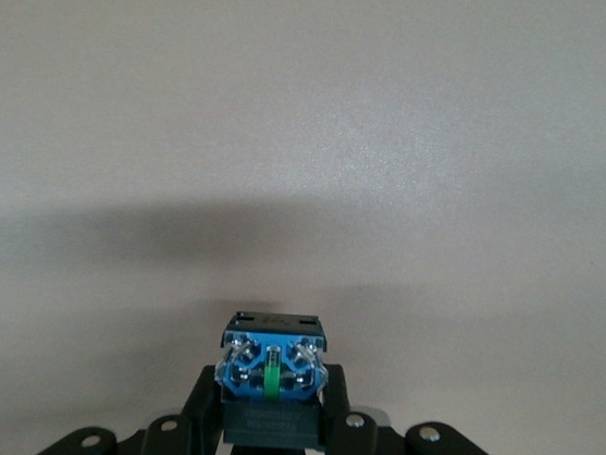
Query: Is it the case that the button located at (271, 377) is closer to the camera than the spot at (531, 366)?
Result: yes
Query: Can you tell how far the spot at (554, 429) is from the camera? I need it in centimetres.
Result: The spot at (554, 429) sits about 21.2 centimetres away.
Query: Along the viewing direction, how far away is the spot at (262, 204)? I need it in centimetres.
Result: Somewhere near 19.8 centimetres.
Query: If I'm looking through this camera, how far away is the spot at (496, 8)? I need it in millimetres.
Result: About 195 millimetres.
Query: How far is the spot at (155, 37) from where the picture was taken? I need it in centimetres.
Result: Approximately 19.1 centimetres.
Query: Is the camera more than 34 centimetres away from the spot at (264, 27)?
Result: no
